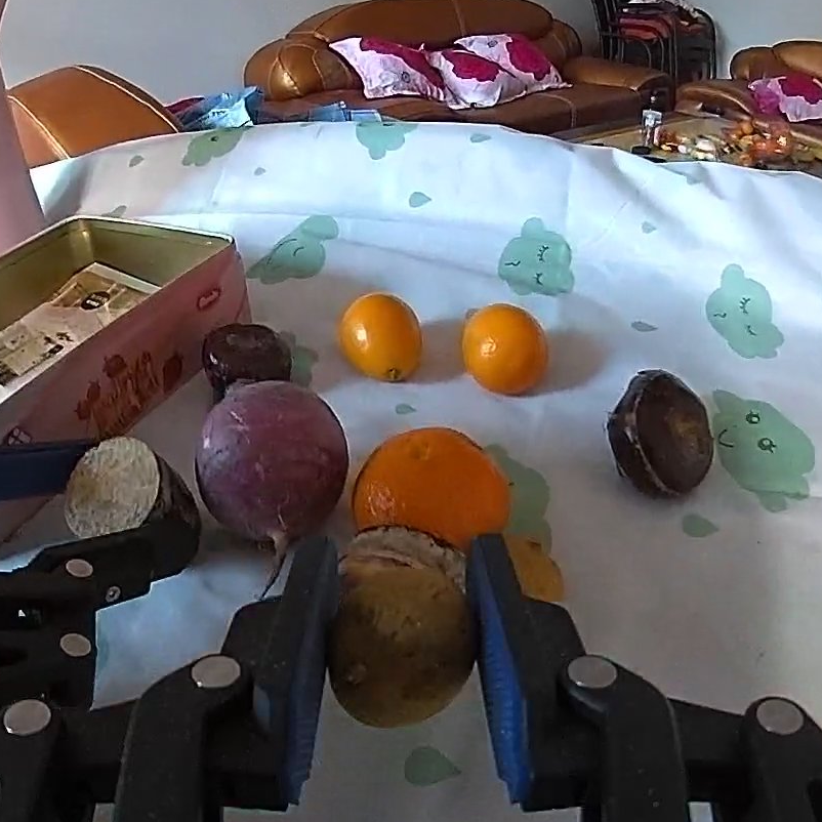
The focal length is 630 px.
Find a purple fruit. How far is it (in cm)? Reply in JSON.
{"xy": [272, 458], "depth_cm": 17.6}
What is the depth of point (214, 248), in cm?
31.2
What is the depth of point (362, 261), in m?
0.361
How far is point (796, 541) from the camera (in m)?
0.184
